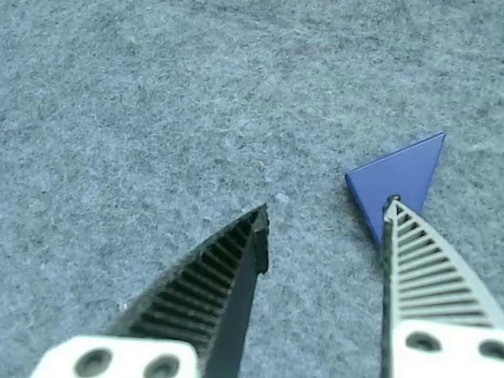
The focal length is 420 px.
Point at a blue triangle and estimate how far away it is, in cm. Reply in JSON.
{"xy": [403, 172], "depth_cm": 17.4}
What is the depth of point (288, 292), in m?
0.171
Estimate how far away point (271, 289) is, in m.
0.172
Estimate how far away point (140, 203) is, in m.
0.190
